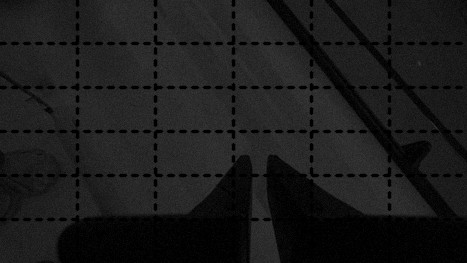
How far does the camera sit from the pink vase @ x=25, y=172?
around 10 inches
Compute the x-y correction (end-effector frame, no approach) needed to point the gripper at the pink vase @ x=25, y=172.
left: 10 inches / down: 3 inches
